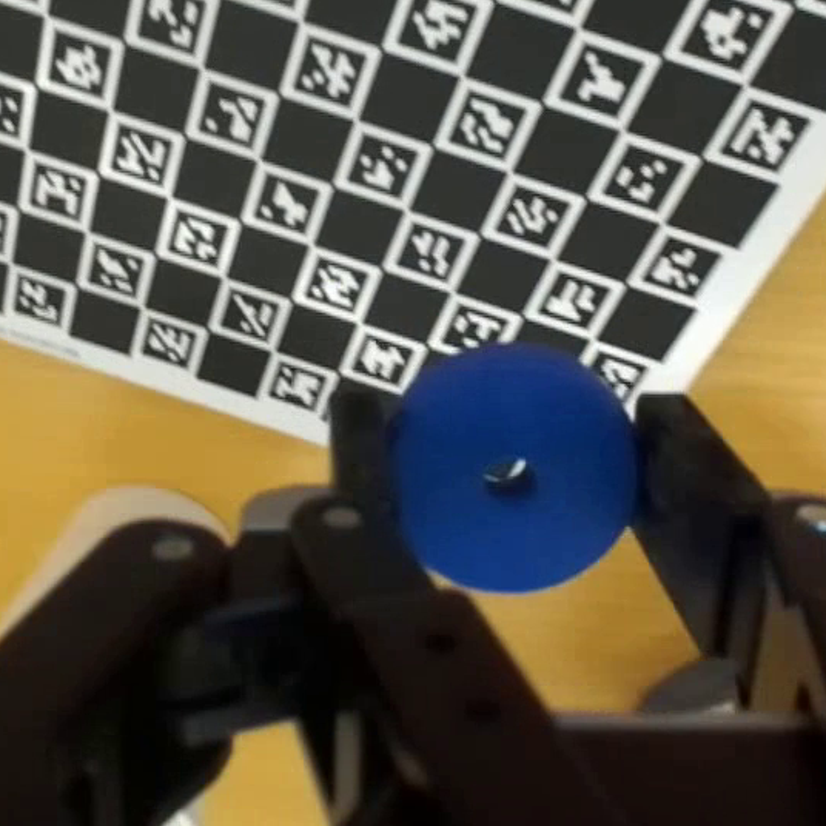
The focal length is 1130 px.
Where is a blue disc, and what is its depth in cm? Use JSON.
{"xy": [512, 402], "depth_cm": 15.9}
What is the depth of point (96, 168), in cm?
30.2
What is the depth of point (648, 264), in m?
0.290
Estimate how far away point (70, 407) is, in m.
0.362
